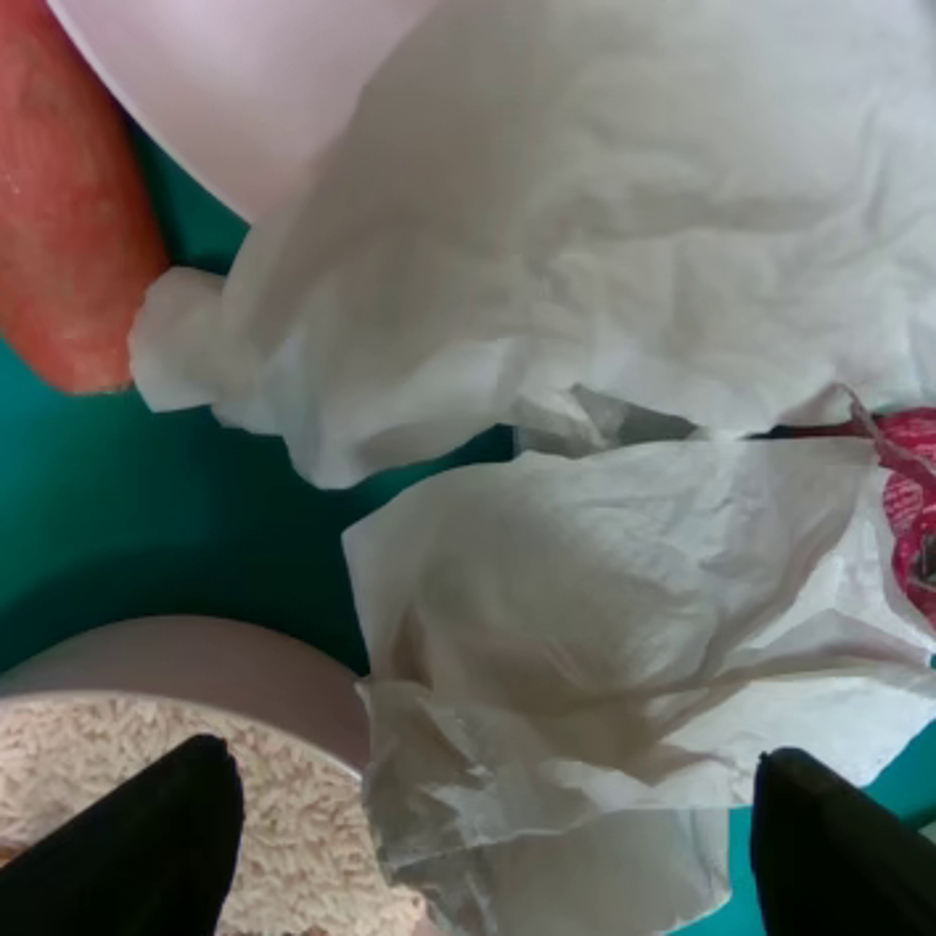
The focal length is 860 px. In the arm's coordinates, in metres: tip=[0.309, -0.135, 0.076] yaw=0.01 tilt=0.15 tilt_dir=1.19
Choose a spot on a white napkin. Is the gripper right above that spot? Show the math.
White napkin: at (641, 622)
Spot straight below the gripper: (483, 682)
Offset right in the picture ≈ 0.024 m
Offset up in the picture ≈ 0.003 m
Picture right, in the arm's axes = (cos(yaw), sin(yaw)) = (cos(0.01), sin(0.01)) = (1.000, 0.010)
Picture up, in the arm's axes = (-sin(yaw), cos(yaw)) = (-0.010, 1.000)
Move = offset right · picture right + offset up · picture up = 0.024 · (1.000, 0.010) + 0.003 · (-0.010, 1.000) = (0.024, 0.003) m
Target = tip + move = (0.309, -0.135) + (0.024, 0.003) = (0.333, -0.132) m
Distance to move = √(0.024² + 0.003²) = 0.024 m
Lined up (within 0.02 m)? 0.024 ≥ 0.02, so no
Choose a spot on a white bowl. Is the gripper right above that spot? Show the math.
White bowl: at (236, 75)
Spot straight below the gripper: (483, 682)
Offset right in the picture ≈ -0.037 m
Offset up in the picture ≈ 0.079 m
Picture right, in the arm's axes = (cos(yaw), sin(yaw)) = (cos(0.01), sin(0.01)) = (1.000, 0.010)
Picture up, in the arm's axes = (-sin(yaw), cos(yaw)) = (-0.010, 1.000)
Move = offset right · picture right + offset up · picture up = -0.037 · (1.000, 0.010) + 0.079 · (-0.010, 1.000) = (-0.038, 0.079) m
Target = tip + move = (0.309, -0.135) + (-0.038, 0.079) = (0.271, -0.056) m
Distance to move = √((-0.038)² + 0.079²) = 0.088 m
Lined up (within 0.02 m)? 0.088 ≥ 0.02, so no
